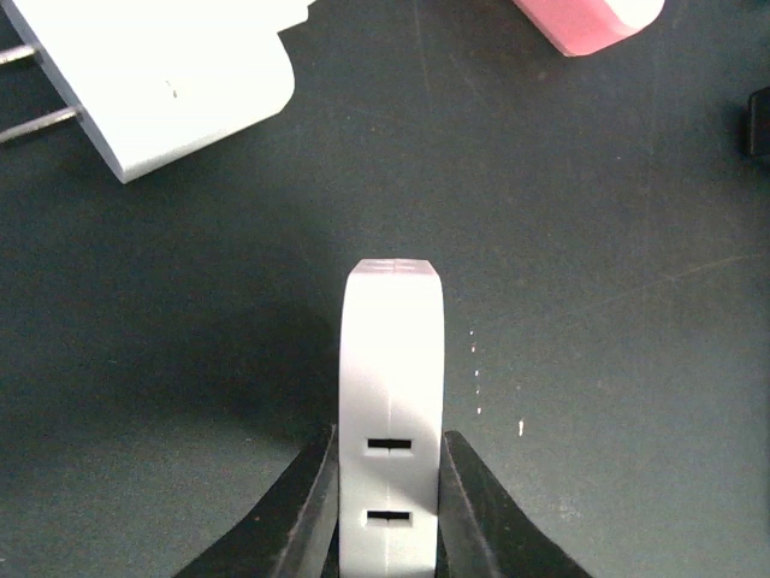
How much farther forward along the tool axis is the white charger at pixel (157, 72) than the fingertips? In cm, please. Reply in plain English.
2.8 centimetres along the approach axis.
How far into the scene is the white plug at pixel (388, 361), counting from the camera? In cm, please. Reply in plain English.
The camera is 7.8 centimetres from the white plug at pixel (388, 361).
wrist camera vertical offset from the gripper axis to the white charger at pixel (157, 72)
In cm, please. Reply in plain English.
About 7.0 centimetres up.
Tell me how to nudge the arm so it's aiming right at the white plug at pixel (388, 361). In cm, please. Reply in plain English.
Move 0.0 centimetres to the left and 2.7 centimetres up.
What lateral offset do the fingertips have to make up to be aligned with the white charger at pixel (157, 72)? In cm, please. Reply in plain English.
Around 4.5 centimetres to the left.
